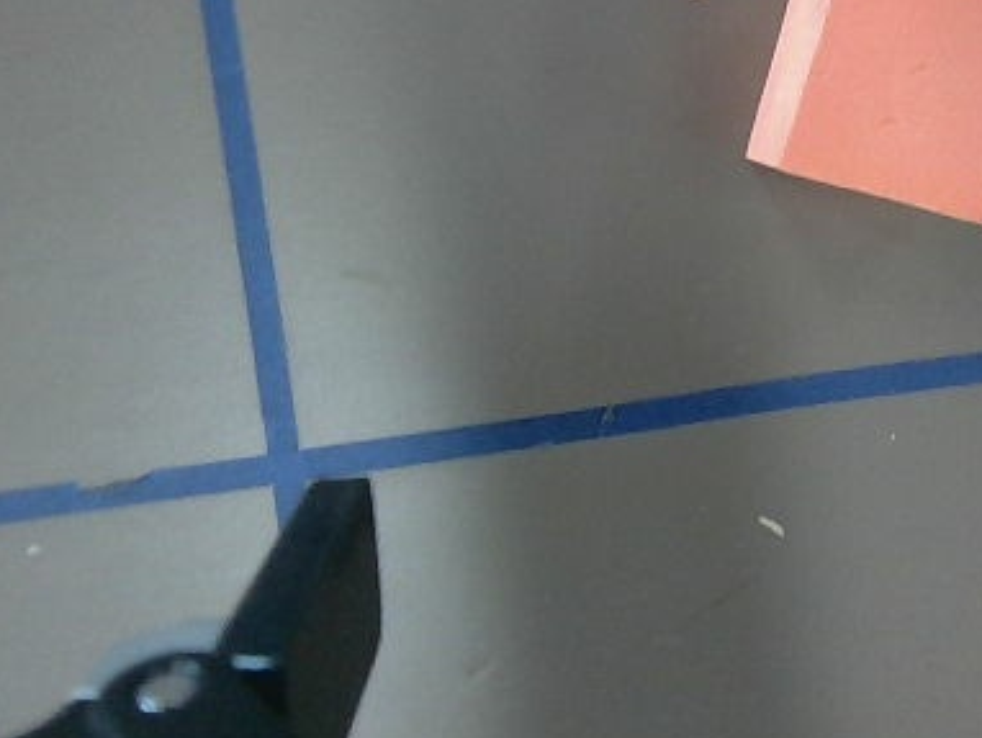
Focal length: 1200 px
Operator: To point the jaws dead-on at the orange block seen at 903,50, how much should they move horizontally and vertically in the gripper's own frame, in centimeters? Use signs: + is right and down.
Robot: [5.1, -4.8]
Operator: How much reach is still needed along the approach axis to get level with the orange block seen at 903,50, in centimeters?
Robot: 16.7
